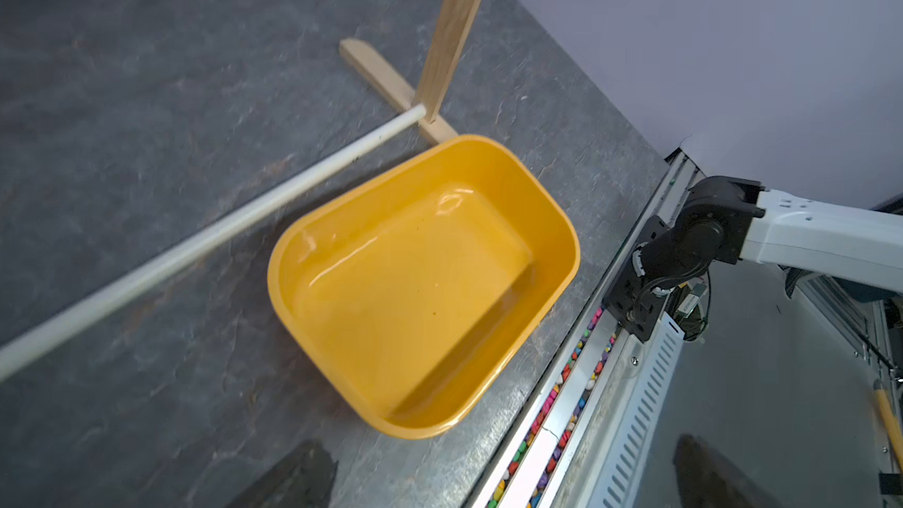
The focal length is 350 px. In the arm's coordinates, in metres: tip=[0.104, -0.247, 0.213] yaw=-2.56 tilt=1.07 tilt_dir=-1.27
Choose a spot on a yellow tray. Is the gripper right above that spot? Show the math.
Yellow tray: pixel (418, 277)
Spot straight below the gripper: (369, 473)
Offset right in the picture ≈ 0.018 m
Offset up in the picture ≈ 0.146 m
Picture right, in the arm's axes = (cos(yaw), sin(yaw)) = (cos(-2.56), sin(-2.56)) = (-0.836, -0.549)
Picture up, in the arm's axes = (-sin(yaw), cos(yaw)) = (0.549, -0.836)
Move = offset right × picture right + offset up × picture up = 0.018 × (-0.836, -0.549) + 0.146 × (0.549, -0.836) = (0.065, -0.132) m
New position = tip + move = (0.104, -0.247) + (0.065, -0.132) = (0.169, -0.379) m
Distance to move = √(0.065² + (-0.132)²) = 0.147 m
Lined up (within 0.02 m)? 0.147 ≥ 0.02, so no
